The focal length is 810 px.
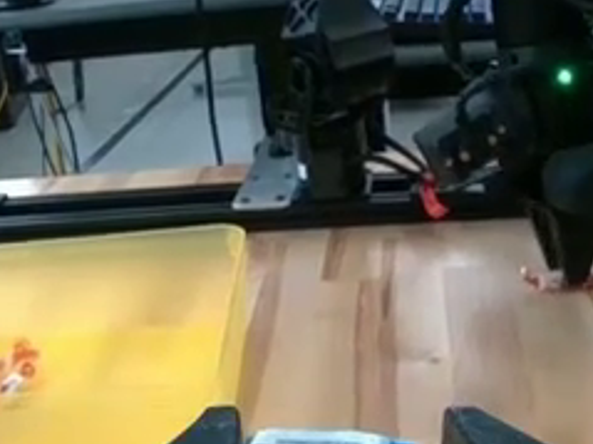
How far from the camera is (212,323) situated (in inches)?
21.31

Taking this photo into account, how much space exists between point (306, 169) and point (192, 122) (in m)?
3.257

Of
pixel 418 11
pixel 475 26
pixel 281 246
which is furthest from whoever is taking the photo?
pixel 418 11

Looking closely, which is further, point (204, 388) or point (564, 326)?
point (564, 326)

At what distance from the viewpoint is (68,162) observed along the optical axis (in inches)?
49.80

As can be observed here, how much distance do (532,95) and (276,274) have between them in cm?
22.6

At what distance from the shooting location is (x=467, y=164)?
0.486 m

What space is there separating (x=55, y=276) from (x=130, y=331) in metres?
0.066

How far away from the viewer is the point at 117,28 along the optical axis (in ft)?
3.369

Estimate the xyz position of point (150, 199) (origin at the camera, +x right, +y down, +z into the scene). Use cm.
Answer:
(-13.6, -1.9, 74.1)

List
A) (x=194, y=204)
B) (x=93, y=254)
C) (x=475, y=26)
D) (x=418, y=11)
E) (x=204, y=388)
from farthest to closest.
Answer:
(x=418, y=11) → (x=475, y=26) → (x=194, y=204) → (x=93, y=254) → (x=204, y=388)

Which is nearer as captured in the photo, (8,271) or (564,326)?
(564,326)

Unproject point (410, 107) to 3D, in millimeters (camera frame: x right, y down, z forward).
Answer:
(131, -131, 959)

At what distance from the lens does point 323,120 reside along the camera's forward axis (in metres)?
0.650

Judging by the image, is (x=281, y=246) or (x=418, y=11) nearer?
(x=281, y=246)

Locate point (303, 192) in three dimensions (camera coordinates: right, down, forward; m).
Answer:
(0.005, -0.024, 0.691)

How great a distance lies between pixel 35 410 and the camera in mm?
377

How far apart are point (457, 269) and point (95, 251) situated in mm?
256

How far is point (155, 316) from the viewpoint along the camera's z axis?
1.823 feet

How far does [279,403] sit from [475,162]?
18.3 centimetres

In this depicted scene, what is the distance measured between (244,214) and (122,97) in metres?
3.886

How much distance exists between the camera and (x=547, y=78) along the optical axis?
0.473 m

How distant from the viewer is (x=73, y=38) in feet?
3.428
